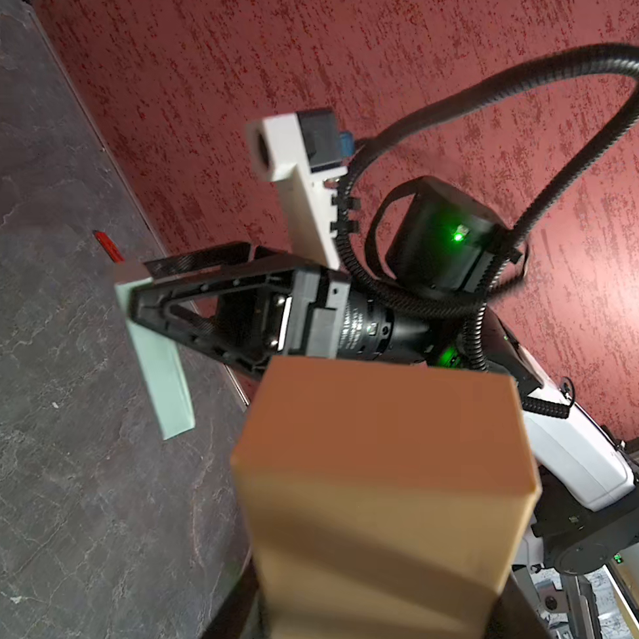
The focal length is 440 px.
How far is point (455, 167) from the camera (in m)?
0.670
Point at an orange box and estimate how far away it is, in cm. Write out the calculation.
Pixel: (388, 479)
Endpoints: (244, 512), (517, 543)
Apparent size = sqrt((517 - 244)**2 + (543 - 512)**2) = 275 px
Real size ~ 4.5 cm
Distance from the camera = focal length * real size / apparent size = 440 * 4.5 / 275 = 7.2 cm
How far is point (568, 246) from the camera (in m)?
0.706
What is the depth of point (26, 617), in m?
0.296
